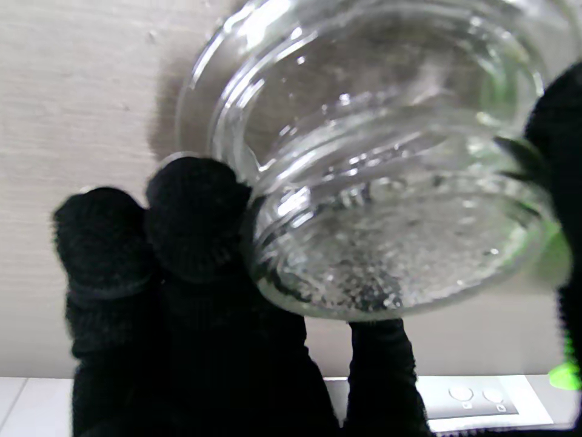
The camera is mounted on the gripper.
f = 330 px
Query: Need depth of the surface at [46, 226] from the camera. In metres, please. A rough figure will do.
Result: Around 0.13 m
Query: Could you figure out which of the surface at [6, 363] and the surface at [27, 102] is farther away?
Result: The surface at [6, 363]
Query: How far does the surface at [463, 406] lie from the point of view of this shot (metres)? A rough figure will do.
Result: Around 0.42 m
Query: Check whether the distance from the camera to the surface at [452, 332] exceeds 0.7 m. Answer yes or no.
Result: No
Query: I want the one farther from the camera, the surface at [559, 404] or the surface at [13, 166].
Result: The surface at [559, 404]
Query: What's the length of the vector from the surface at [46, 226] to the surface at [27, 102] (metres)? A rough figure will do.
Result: Around 0.06 m
